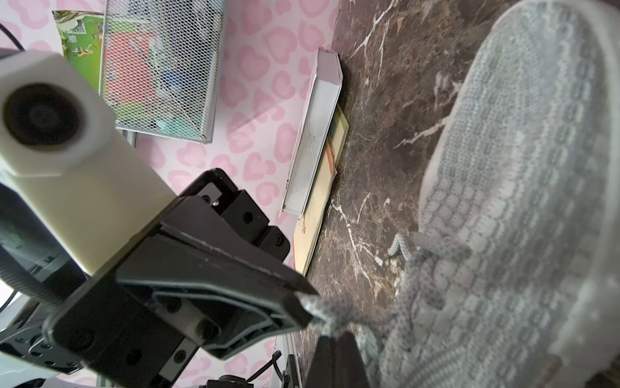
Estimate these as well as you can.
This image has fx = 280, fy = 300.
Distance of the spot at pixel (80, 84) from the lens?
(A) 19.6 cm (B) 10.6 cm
B
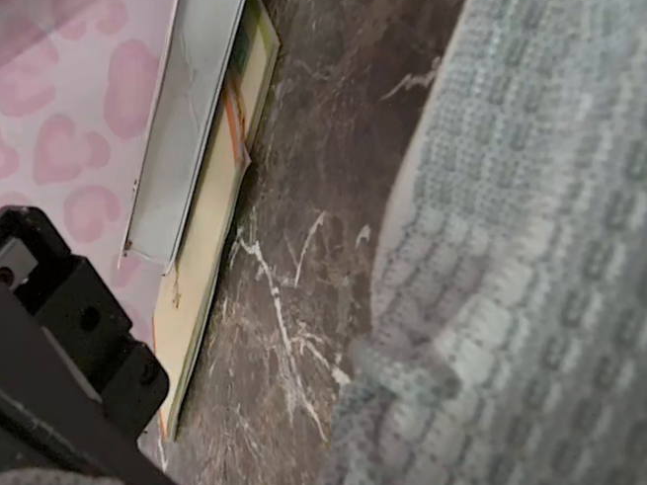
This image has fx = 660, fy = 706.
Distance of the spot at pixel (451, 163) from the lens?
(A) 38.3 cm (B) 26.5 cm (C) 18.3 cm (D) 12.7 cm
D
